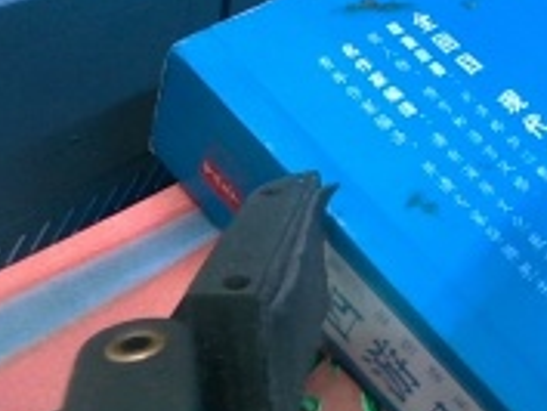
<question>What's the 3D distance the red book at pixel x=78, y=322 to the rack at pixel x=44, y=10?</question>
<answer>roughly 5.9 cm</answer>
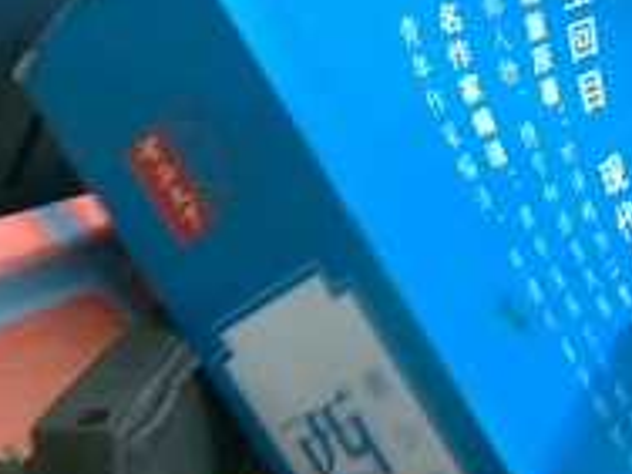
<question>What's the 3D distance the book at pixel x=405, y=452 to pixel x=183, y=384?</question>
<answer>roughly 2.5 cm</answer>
